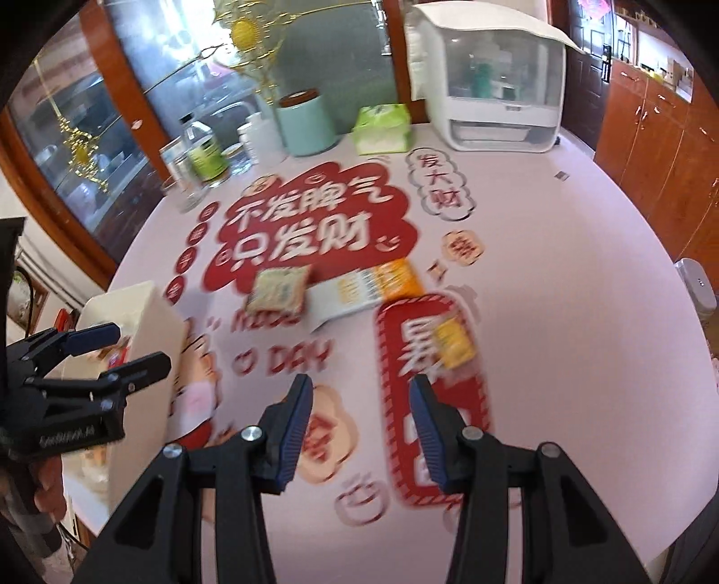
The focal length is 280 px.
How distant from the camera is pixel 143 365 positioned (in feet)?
0.381

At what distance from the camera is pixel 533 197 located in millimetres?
336

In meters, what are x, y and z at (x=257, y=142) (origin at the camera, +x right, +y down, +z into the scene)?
(-0.219, -0.354, 0.478)

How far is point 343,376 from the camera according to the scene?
257 millimetres

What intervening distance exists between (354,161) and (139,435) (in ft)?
1.758

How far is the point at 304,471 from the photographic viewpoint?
0.702 ft

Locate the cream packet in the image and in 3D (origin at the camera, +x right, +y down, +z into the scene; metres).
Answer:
[279, 292], at (-0.093, -0.019, 0.306)

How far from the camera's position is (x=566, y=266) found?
26.8 cm

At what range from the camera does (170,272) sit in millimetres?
404

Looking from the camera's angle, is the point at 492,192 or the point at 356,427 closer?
the point at 356,427

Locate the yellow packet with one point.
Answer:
[454,341]

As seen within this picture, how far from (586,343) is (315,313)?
295 millimetres

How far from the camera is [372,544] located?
6.67 inches

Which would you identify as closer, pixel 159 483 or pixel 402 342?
pixel 159 483

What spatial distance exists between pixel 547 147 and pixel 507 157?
11.2cm

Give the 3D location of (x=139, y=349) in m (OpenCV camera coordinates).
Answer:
(-0.243, 0.044, 0.227)

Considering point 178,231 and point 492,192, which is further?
point 178,231

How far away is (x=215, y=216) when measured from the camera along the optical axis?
462 millimetres

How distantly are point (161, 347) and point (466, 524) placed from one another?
344 mm

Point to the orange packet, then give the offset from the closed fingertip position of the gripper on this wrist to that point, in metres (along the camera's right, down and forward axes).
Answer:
(369, 287), offset (0.008, -0.058, 0.152)
